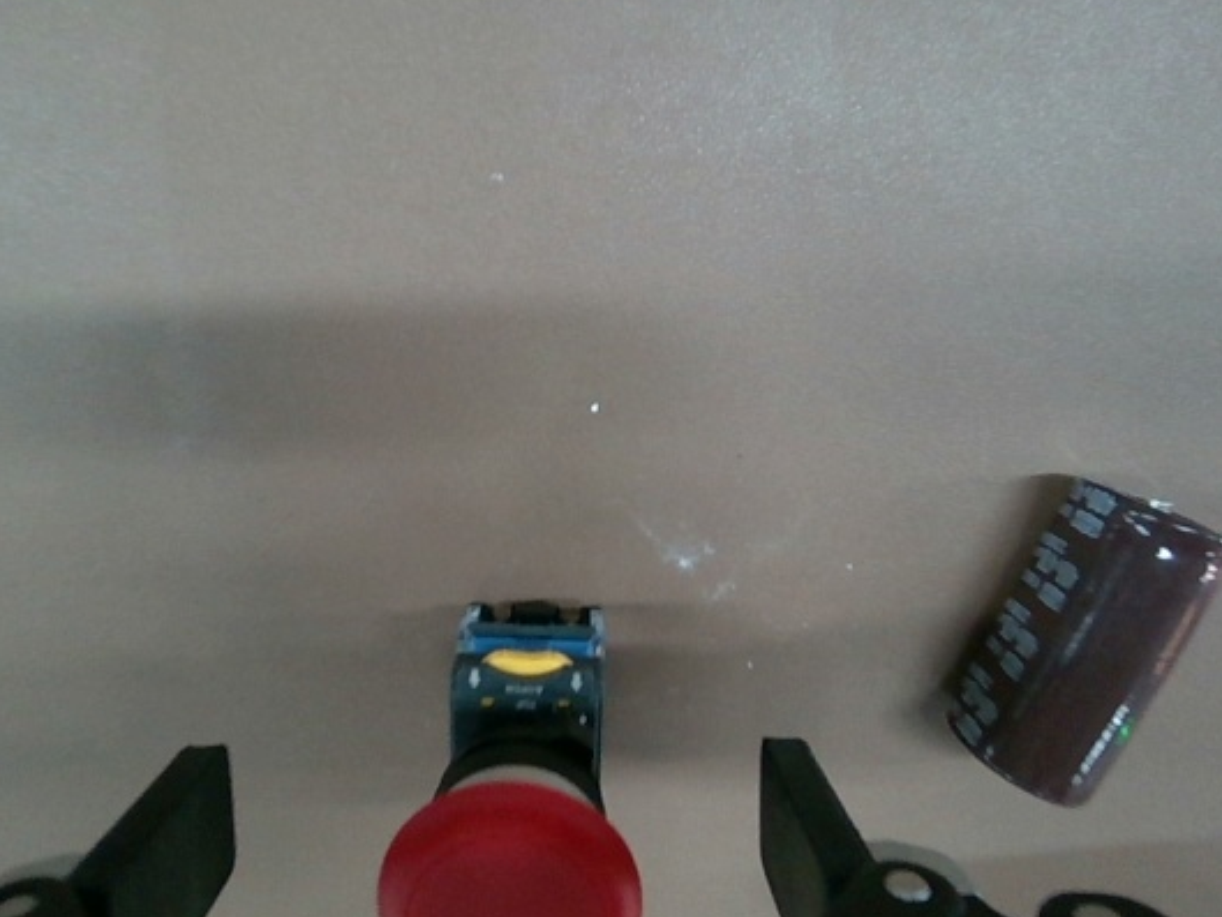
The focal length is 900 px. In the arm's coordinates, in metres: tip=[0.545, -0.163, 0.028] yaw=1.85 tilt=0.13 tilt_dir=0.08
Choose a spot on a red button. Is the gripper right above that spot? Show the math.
Red button: pixel (507, 874)
Going straight down, the gripper lands at: (500, 761)
Error right in the image: about 0.005 m
Error up in the image: about 0.009 m (as if seen from straight overhead; perspective puts the point's pixel below the landing spot)
Image right, in the arm's axes = (cos(yaw), sin(yaw)) = (cos(1.85), sin(1.85)) = (-0.276, 0.961)
Image up, in the arm's axes = (-sin(yaw), cos(yaw)) = (-0.961, -0.276)
Move = error right * image right + error up * image up = 0.005 * (-0.276, 0.961) + 0.009 * (-0.961, -0.276) = (-0.010, 0.002) m
New position = tip + move = (0.545, -0.163) + (-0.010, 0.002) = (0.535, -0.161) m
Distance to move = sqrt((-0.010)^2 + 0.002^2) = 0.010 m
Lined up (within 0.02 m)? 0.010 < 0.02, so yes
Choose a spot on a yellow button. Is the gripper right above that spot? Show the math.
Yellow button: pixel (532, 666)
Going straight down, the gripper lands at: (500, 761)
Error right in the image: about 0.006 m
Error up in the image: about 0.019 m
Image right, in the arm's axes = (cos(yaw), sin(yaw)) = (cos(1.85), sin(1.85)) = (-0.276, 0.961)
Image up, in the arm's axes = (-sin(yaw), cos(yaw)) = (-0.961, -0.276)
Move = error right * image right + error up * image up = 0.006 * (-0.276, 0.961) + 0.019 * (-0.961, -0.276) = (-0.020, 0.001) m
New position = tip + move = (0.545, -0.163) + (-0.020, 0.001) = (0.525, -0.162) m
Distance to move = sqrt((-0.020)^2 + 0.001^2) = 0.02002 m
Lined up (within 0.02 m)? 0.02002 >= 0.02, so no
